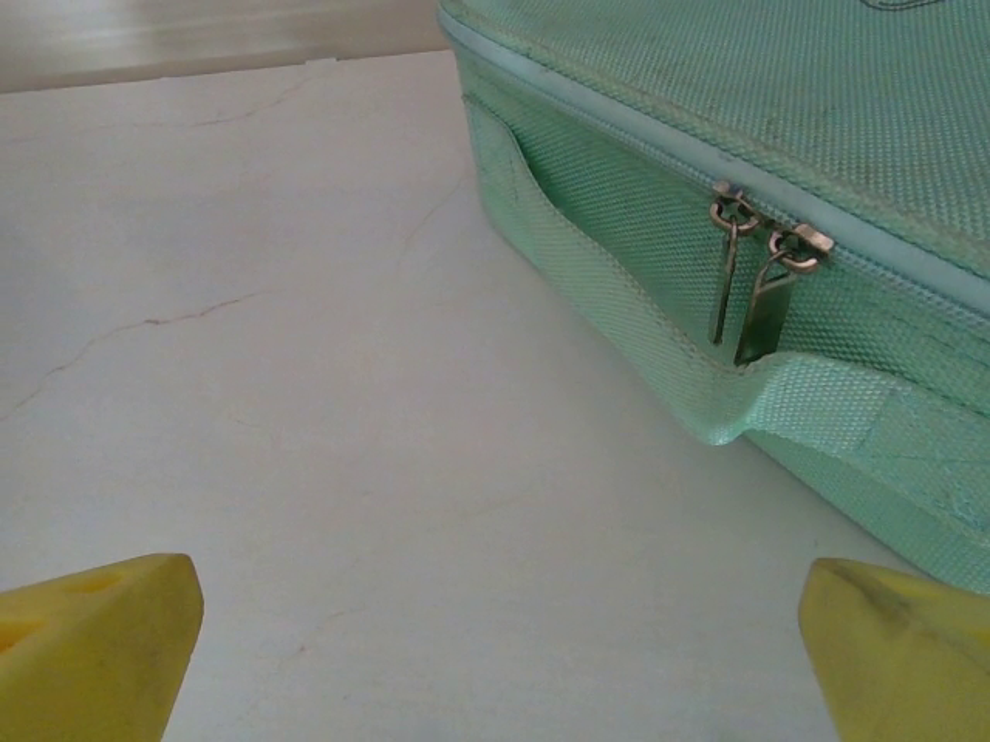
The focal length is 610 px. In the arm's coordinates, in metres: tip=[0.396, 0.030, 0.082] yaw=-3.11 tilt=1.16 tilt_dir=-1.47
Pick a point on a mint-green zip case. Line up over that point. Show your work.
Mint-green zip case: at (772, 186)
Going straight down, the gripper lands at: (540, 692)
Error right in the picture: about 0.056 m
Error up in the picture: about 0.071 m
Picture right, in the arm's axes = (cos(yaw), sin(yaw)) = (cos(-3.11), sin(-3.11)) = (-1.000, -0.032)
Picture up, in the arm's axes = (-sin(yaw), cos(yaw)) = (0.032, -1.000)
Move = error right * picture right + error up * picture up = 0.056 * (-1.000, -0.032) + 0.071 * (0.032, -1.000) = (-0.054, -0.073) m
Goal = tip + move = (0.396, 0.030) + (-0.054, -0.073) = (0.342, -0.043) m
Distance to move = sqrt((-0.054)^2 + (-0.073)^2) = 0.091 m
Lined up to begin with (within 0.02 m)? 0.091 >= 0.02, so no
